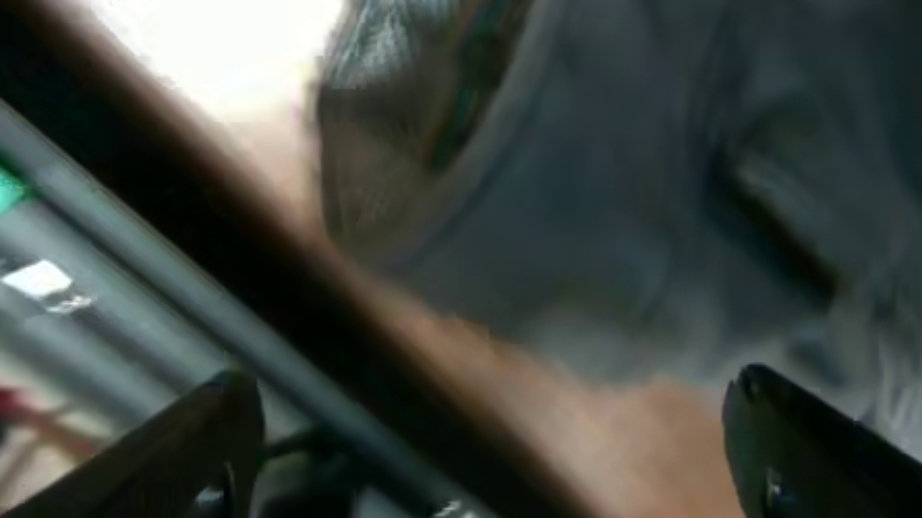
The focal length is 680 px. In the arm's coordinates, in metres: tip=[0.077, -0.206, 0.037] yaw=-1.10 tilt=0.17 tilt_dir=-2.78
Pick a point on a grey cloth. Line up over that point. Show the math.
Grey cloth: pixel (842, 15)
Going straight down, the gripper lands at: (494, 189)
Error right in the picture ≈ 0.059 m
Error up in the picture ≈ 0.037 m
Picture right, in the arm's axes = (cos(yaw), sin(yaw)) = (cos(-1.10), sin(-1.10)) = (0.454, -0.891)
Picture up, in the arm's axes = (-sin(yaw), cos(yaw)) = (0.891, 0.454)
Move = error right × picture right + error up × picture up = 0.059 × (0.454, -0.891) + 0.037 × (0.891, 0.454) = (0.060, -0.036) m
New position = tip + move = (0.077, -0.206) + (0.060, -0.036) = (0.137, -0.242) m
Length of the move = √(0.060² + (-0.036)²) = 0.070 m
Lined up before moving (within 0.02 m)? 0.070 ≥ 0.02, so no
